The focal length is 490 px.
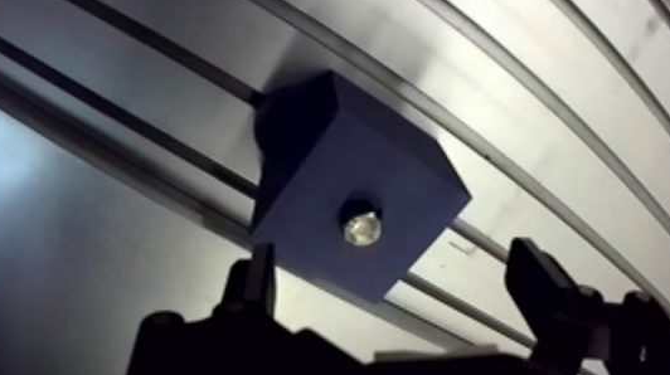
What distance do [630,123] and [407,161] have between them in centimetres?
18.3

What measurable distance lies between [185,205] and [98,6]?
0.424ft

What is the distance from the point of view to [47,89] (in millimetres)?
247

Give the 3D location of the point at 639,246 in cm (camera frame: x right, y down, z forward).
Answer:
(23.9, 4.4, 32.2)

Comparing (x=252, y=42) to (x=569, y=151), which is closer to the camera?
(x=252, y=42)

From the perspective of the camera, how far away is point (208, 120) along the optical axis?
0.863 feet

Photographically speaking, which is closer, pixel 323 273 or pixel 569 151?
pixel 323 273

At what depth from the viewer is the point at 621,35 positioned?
0.249 metres

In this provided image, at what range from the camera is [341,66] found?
0.253 m

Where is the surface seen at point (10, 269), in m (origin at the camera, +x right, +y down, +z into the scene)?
(-0.236, 0.060, 0.291)

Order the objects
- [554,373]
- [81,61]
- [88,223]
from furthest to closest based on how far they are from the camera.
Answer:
[88,223]
[81,61]
[554,373]

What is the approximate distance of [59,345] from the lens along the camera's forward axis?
1.071 ft

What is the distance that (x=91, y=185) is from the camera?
265 millimetres

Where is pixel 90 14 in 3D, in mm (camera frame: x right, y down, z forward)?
(-133, -97, 229)

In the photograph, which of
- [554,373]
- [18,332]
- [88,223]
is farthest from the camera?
[18,332]

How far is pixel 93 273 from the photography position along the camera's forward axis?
0.296 meters

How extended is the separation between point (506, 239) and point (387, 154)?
0.151 m

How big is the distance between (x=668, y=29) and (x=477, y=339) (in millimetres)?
266

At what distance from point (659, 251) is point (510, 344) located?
0.147 meters

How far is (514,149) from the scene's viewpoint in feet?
0.919

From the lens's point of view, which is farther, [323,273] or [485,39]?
[485,39]

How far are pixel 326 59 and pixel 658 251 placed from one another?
302 mm

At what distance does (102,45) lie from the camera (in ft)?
0.783
